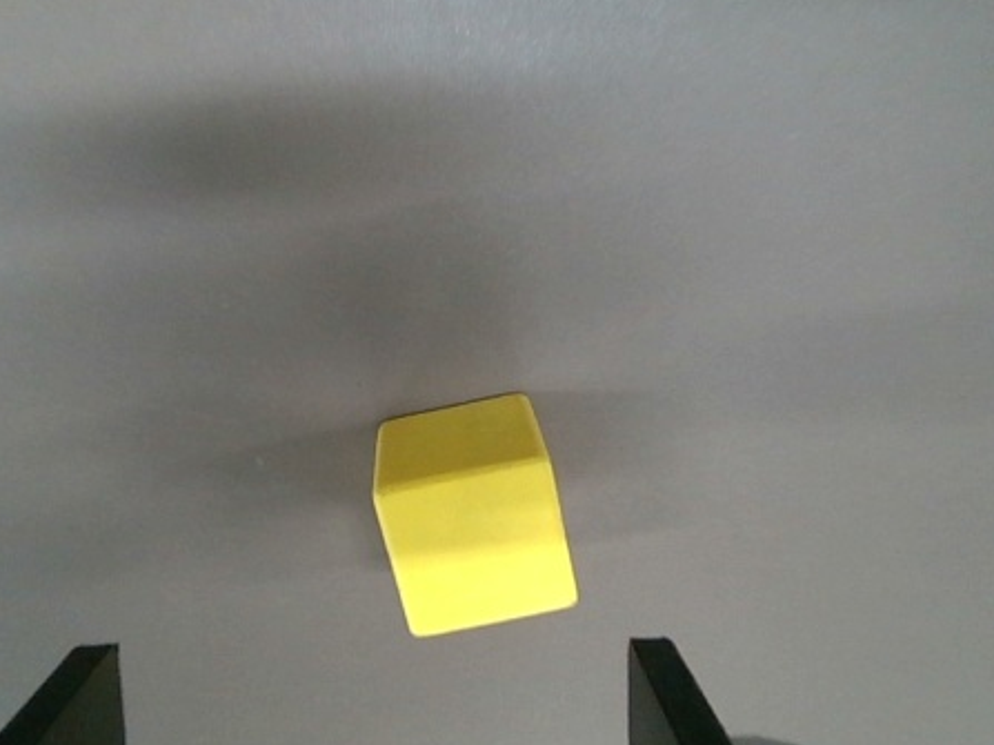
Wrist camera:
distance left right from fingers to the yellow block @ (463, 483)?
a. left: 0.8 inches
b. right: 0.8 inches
b
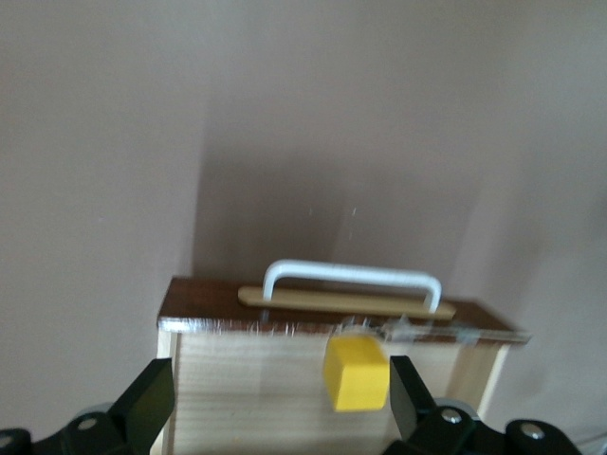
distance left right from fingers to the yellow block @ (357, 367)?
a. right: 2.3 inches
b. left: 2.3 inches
a
